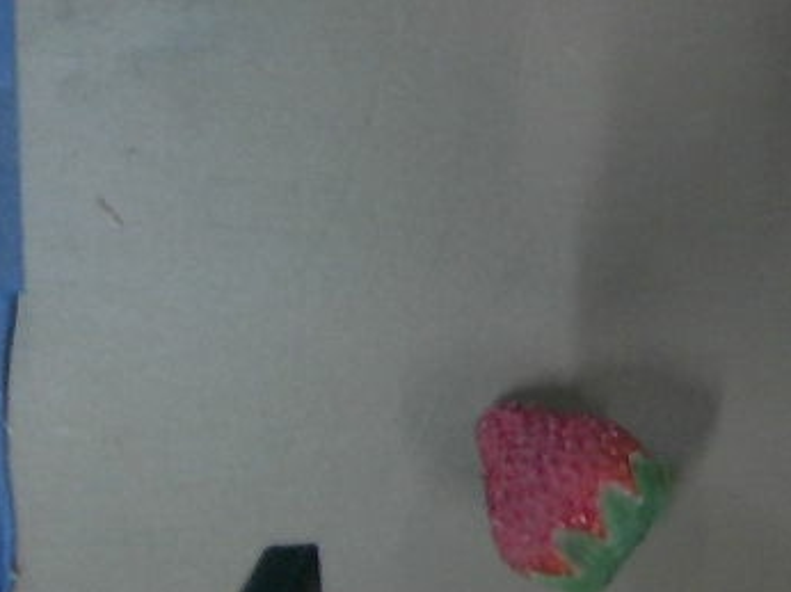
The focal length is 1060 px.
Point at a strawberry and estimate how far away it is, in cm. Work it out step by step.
Pixel: (577, 490)
Edges: (506, 561), (601, 418)
Span in the image = √((601 − 506)² + (561 − 418)²) = 172 px
Actual span ≈ 2.9 cm
Depth = focal length × actual span / span in the image = 1060 × 2.9 / 172 = 17.9 cm
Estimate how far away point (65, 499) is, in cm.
21.1
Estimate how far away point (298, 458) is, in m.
0.208
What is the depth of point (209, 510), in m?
0.211
